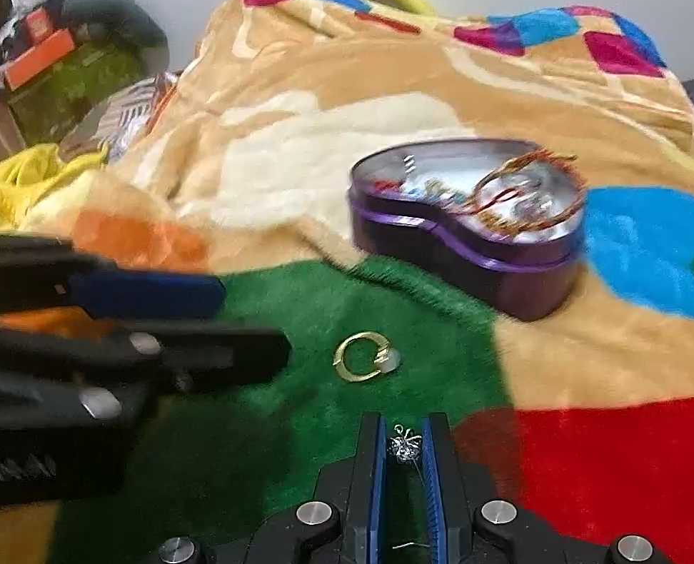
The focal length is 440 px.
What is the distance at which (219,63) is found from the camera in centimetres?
58.4

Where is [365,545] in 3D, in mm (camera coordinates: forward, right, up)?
(69, 2, -47)

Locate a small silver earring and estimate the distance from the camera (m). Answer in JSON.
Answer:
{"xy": [403, 445], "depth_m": 0.120}

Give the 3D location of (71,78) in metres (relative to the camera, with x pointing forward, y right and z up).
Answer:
(1.271, -1.030, 0.762)

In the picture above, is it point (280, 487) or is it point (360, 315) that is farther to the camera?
point (360, 315)

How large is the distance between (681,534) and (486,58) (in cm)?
37.8

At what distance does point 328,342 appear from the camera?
161 mm

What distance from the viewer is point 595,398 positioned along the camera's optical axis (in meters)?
0.12

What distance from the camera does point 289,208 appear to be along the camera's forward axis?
0.23m

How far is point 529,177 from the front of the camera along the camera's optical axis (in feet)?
0.62

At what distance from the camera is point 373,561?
0.07 metres

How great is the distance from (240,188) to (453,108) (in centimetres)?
15.5

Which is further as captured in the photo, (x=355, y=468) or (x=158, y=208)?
(x=158, y=208)

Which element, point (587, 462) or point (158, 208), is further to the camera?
point (158, 208)

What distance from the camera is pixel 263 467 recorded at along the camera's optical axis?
12.6 cm

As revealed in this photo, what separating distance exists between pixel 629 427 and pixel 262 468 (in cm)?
11.4

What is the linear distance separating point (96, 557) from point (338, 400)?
3.87 inches

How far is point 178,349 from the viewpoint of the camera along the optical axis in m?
0.10
